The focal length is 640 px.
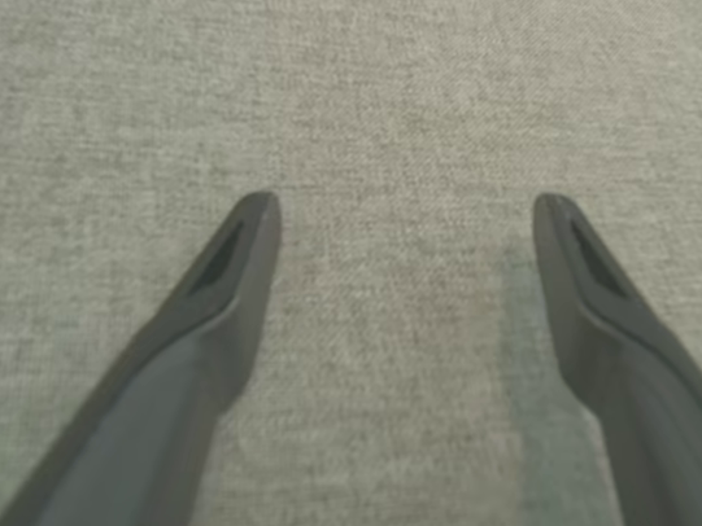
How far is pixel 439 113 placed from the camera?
11.8 centimetres

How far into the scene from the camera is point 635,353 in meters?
0.078

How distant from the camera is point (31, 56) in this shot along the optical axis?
10.4 centimetres

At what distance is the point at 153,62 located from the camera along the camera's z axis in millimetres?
109

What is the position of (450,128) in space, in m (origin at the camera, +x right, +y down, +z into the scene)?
(0.019, -0.025, 0.116)

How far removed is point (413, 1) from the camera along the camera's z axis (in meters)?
0.134

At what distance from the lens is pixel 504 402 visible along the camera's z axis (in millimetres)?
92

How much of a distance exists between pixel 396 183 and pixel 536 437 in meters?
0.045

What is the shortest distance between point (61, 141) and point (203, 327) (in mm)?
41

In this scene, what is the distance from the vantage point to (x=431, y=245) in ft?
0.335

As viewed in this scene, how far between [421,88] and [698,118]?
6.6 cm

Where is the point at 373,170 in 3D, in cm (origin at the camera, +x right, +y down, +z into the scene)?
(0.4, -1.6, 10.7)

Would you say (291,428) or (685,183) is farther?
(685,183)

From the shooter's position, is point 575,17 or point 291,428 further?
point 575,17

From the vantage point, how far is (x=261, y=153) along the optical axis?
0.341 feet

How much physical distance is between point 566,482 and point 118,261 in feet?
0.223

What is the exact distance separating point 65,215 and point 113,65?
31 mm

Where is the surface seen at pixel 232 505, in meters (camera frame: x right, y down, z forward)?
(-0.014, 0.028, 0.079)

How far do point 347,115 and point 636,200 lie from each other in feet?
0.188

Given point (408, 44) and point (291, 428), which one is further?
point (408, 44)

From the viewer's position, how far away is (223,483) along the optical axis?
0.080m
